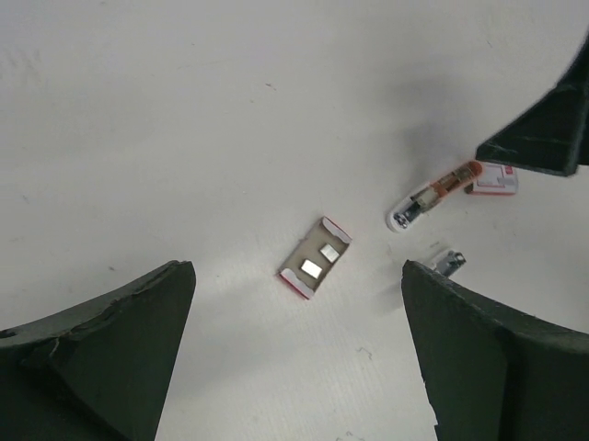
Q: Which is nearer to us in this shot, the surface at (267, 271) or the surface at (359, 39)? Tell me briefly.
A: The surface at (267, 271), by the look of it.
Q: Roughly how far is the surface at (431, 383) from the surface at (531, 78) in the actual scene? Give it in inches. Tell me briefly.
A: roughly 20.8 inches
Q: What's the camera's distance to the surface at (531, 78)? Give it in inches. Tell me briefly.
A: I'd estimate 19.2 inches.
Q: Depth estimate for the surface at (319, 377), please. Give it in inches. Tell me briefly.
A: About 13.3 inches from the camera.
Q: Less than 2 inches between the lens and the surface at (431, 383)? Yes or no?
A: No
